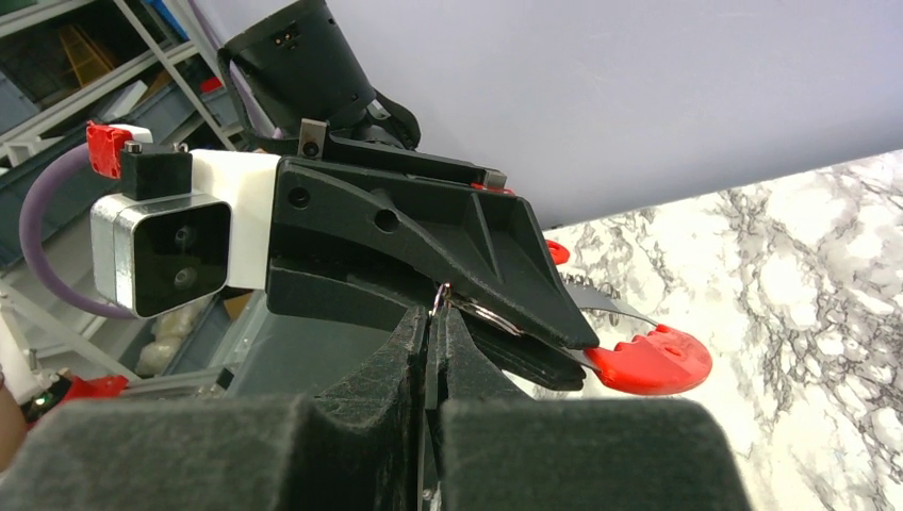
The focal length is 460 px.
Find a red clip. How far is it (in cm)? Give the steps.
Position in the image: (108, 138)
Opposite edges: (99, 173), (111, 126)
Span in pixels = √((111 − 99)² + (173 − 126)²) = 49 px
Actual span ≈ 1.8 cm
Depth = focal length × actual span ÷ span in pixels = 460 × 1.8 ÷ 49 = 16.9 cm
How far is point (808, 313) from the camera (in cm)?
50.3
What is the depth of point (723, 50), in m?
0.601
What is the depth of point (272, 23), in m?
0.218
